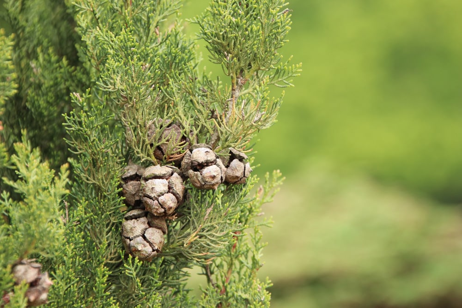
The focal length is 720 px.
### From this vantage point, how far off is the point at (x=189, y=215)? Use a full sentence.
The camera sees the point at (x=189, y=215) at a depth of 44.2 centimetres.

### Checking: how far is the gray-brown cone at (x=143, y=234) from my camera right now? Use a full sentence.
The camera depth at the gray-brown cone at (x=143, y=234) is 41.9 centimetres.

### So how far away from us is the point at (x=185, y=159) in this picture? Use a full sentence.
The depth of the point at (x=185, y=159) is 42.1 centimetres.

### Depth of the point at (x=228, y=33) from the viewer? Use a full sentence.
The camera depth at the point at (x=228, y=33) is 43.0 centimetres.

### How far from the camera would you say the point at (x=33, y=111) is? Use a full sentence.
From the viewpoint of this photo, the point at (x=33, y=111) is 49.7 centimetres away.

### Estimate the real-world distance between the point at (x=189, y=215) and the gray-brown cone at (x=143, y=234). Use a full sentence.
The distance of the point at (x=189, y=215) from the gray-brown cone at (x=143, y=234) is about 3.5 centimetres.

